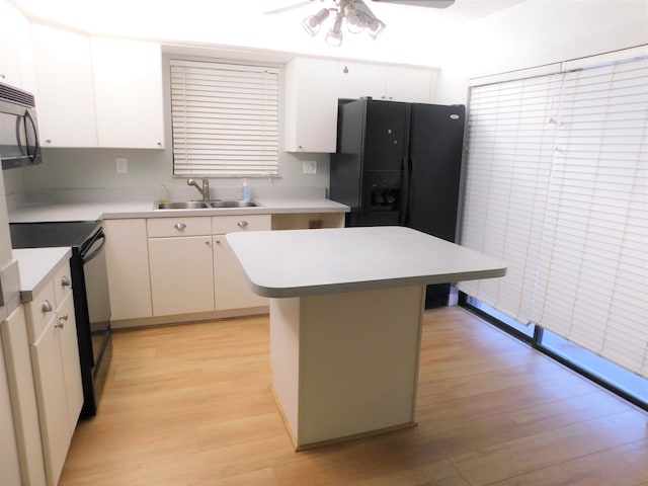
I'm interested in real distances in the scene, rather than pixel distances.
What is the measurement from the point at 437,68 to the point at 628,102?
179cm

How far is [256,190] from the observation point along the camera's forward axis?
12.3 feet

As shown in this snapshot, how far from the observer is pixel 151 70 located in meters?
3.01

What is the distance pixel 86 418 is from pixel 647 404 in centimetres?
295

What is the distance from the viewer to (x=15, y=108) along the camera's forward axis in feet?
6.31

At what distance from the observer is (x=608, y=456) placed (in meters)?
1.97

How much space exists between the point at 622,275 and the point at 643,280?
0.11 m

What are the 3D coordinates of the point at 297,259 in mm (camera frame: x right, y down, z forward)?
(-109, 68, 1731)

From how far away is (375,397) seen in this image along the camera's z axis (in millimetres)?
2037

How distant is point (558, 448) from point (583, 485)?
229 millimetres

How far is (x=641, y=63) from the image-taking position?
86.8 inches

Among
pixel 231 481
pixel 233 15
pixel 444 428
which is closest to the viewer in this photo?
pixel 231 481

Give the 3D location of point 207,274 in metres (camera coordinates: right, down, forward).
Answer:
(-0.88, 0.24, 3.20)

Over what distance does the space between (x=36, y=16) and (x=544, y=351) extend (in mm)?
3942

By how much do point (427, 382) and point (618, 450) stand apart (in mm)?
949

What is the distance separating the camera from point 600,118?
243 cm

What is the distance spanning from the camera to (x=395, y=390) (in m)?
2.07

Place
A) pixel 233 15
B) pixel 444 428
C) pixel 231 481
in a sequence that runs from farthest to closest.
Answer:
pixel 233 15 → pixel 444 428 → pixel 231 481

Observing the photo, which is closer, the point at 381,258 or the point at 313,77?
the point at 381,258

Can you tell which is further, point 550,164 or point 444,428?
point 550,164

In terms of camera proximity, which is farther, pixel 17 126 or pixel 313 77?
pixel 313 77

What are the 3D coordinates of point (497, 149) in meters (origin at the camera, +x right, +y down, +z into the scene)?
(1.33, -0.72, 3.28)

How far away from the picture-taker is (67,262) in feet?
6.19
